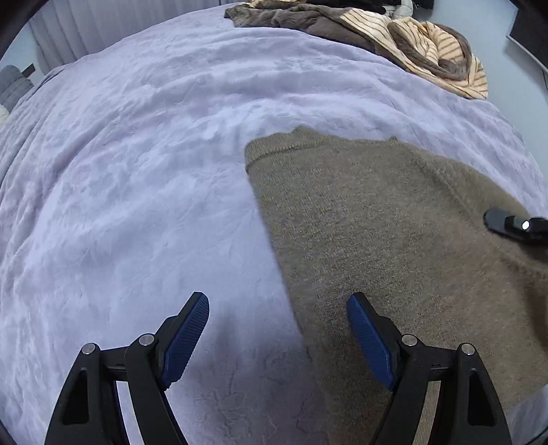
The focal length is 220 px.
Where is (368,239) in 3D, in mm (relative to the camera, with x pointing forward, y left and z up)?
(155, -70, -12)

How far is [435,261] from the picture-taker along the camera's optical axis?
142mm

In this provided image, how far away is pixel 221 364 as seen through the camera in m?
0.133

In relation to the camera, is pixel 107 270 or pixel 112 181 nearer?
pixel 107 270

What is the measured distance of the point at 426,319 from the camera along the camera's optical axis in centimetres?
12.2

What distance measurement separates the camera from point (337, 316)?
0.441ft

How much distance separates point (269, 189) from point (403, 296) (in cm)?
13.5

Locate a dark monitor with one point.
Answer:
(537,39)

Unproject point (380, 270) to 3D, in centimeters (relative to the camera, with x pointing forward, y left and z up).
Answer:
(14.4, -7.7, -3.4)

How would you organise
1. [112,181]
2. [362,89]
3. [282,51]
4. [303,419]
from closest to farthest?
[303,419] < [112,181] < [362,89] < [282,51]

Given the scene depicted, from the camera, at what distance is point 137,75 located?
320mm

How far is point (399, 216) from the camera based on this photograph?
0.528 feet

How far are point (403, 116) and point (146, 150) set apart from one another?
30.9 cm

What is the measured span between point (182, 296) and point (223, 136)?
163 millimetres

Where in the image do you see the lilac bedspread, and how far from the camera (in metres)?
(132, 171), 0.207 metres

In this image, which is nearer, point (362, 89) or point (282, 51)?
point (362, 89)

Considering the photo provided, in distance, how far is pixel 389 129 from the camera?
21.1cm

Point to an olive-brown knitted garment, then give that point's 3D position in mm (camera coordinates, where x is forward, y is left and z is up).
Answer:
[401,243], at (151, -99, -15)

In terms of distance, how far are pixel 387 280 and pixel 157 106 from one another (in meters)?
0.329

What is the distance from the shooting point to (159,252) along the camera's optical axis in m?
0.173
